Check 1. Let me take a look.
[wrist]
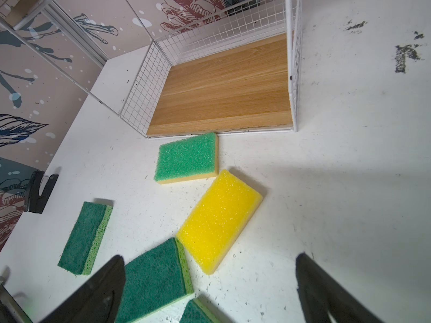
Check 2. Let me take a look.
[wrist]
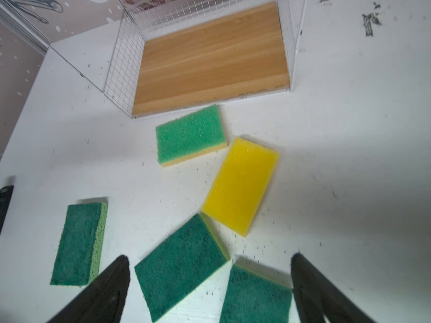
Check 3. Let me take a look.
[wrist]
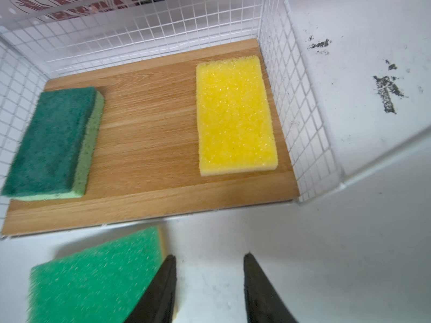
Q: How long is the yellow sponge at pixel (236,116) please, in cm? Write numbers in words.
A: twelve centimetres
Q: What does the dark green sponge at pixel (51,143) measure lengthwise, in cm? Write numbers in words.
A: twelve centimetres
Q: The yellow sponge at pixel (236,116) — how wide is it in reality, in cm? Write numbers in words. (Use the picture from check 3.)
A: seven centimetres
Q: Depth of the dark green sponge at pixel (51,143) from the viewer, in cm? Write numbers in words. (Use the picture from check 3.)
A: nineteen centimetres
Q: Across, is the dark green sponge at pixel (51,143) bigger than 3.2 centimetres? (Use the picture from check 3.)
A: yep
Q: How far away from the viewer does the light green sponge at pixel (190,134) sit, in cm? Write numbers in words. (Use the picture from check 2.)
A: thirty centimetres
